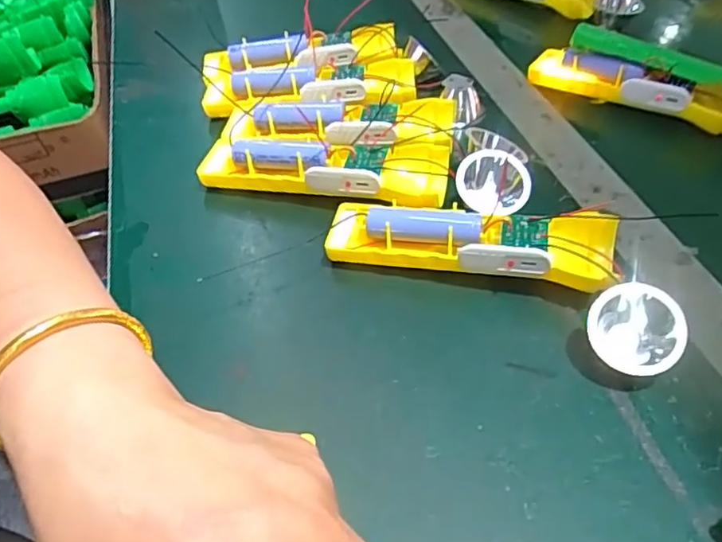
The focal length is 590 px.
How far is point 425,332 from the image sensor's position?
12.59 inches

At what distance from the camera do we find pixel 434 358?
1.007ft

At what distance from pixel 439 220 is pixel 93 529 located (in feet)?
0.790

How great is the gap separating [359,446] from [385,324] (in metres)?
0.075

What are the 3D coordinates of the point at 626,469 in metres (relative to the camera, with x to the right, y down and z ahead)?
(0.120, 0.090, 0.262)

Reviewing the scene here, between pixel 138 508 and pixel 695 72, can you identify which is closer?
pixel 138 508

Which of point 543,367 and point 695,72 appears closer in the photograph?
point 543,367

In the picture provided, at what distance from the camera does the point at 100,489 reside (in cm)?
15.6

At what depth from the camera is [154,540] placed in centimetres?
14.9

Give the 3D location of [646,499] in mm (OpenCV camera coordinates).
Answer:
(125, 100, 252)

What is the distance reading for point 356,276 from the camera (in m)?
0.353

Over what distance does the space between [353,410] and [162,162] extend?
0.837 feet

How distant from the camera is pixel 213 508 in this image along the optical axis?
155mm

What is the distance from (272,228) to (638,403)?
23.7 centimetres

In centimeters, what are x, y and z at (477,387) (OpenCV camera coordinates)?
(5.9, 5.9, 29.4)

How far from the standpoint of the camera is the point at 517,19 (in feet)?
2.095

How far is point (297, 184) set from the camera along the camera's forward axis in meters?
0.389

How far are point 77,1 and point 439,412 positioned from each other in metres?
0.568

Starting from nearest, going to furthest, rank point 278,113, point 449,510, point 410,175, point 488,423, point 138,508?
point 138,508 → point 449,510 → point 488,423 → point 410,175 → point 278,113

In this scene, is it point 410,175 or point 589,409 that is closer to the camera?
point 589,409

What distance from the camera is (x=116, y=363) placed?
19.0 centimetres

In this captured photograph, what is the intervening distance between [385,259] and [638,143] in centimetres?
28.3

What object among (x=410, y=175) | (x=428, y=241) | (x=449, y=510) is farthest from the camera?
(x=410, y=175)
